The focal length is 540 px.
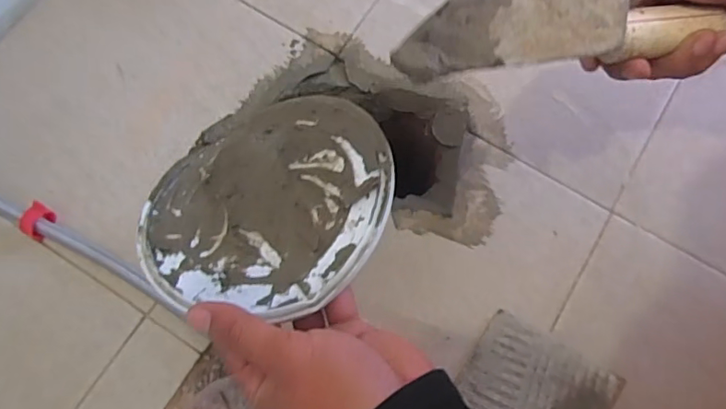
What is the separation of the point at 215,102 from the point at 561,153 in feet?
1.086

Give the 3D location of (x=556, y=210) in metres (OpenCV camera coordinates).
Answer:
(0.175, 0.005, 0.489)

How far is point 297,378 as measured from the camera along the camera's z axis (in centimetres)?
25.3

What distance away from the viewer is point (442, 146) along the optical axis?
1.675 feet

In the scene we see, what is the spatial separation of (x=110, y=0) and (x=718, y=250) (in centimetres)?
63.0

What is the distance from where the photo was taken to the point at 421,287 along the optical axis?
47.3 centimetres

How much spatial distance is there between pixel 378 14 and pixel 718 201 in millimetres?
364

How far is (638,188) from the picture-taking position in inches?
19.53

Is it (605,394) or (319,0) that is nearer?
(605,394)

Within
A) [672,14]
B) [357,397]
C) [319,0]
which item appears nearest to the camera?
[357,397]

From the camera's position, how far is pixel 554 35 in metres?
0.280

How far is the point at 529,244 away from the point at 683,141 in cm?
18.1

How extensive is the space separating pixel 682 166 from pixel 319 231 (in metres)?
0.369

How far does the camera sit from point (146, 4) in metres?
0.548

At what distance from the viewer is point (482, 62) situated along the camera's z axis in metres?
0.280

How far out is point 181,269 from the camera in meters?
0.330

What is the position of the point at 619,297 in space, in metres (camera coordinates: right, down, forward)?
(0.224, 0.081, 0.472)

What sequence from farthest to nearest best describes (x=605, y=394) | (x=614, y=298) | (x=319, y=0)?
(x=319, y=0) > (x=614, y=298) > (x=605, y=394)

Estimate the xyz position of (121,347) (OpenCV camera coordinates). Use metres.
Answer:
(-0.201, 0.119, 0.450)

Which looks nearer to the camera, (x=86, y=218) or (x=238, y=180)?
(x=238, y=180)

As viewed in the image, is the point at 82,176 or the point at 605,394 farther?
the point at 82,176

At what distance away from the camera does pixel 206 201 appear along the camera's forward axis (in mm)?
364

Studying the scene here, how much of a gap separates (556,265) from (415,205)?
0.439ft
